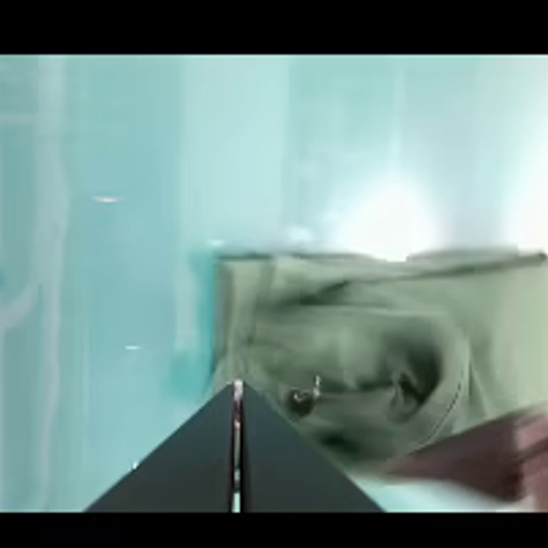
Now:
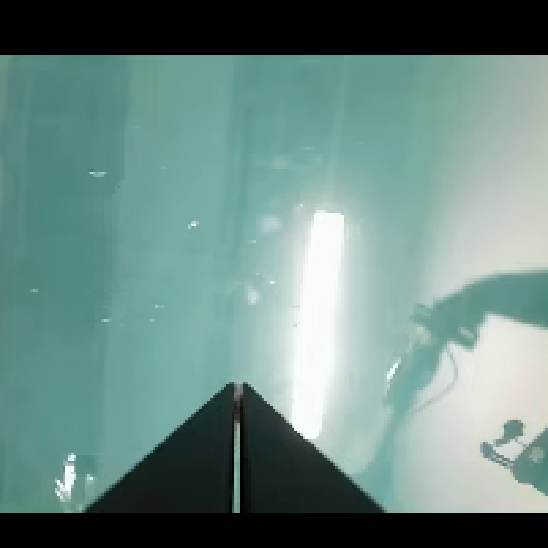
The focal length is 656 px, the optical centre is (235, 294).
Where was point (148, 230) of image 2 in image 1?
[165, 252]
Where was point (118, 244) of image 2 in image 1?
[134, 269]
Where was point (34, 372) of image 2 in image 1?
[55, 406]
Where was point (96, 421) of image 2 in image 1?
[124, 451]
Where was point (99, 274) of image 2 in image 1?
[116, 301]
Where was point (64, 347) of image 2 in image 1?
[84, 379]
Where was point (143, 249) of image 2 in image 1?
[161, 272]
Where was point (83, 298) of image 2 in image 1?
[101, 327]
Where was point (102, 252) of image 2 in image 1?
[118, 278]
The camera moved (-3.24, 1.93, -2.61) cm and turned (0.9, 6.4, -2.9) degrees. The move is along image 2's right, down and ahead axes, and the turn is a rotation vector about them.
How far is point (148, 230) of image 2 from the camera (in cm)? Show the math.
Match in image 1: (165, 252)
Lens distortion: small
With the camera's turn undone = (165, 252) rotated by (-0.9, -6.4, 2.9) degrees = (92, 256)
Shift in x = 92 - 148 = -56 px
Pixels from centre = 92 - 235 = -143 px
Depth = (focal length * move right - pixels from centre * move ahead) / shift = (656 * (-3.24) - (-143) * (-2.61)) / (-56) = (-2125.44 - 373.23) / (-56) = -2498.67 / (-56) = 44.6 cm
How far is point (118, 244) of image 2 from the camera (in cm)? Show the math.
Match in image 1: (134, 269)
Lens distortion: small
With the camera's turn undone = (134, 269) rotated by (-0.9, -6.4, 2.9) degrees = (59, 272)
Shift in x = 59 - 118 = -59 px
Pixels from centre = 59 - 235 = -176 px
Depth = (focal length * move right - pixels from centre * move ahead) / shift = (656 * (-3.24) - (-176) * (-2.61)) / (-59) = (-2125.44 - 459.36) / (-59) = -2584.8 / (-59) = 43.8 cm
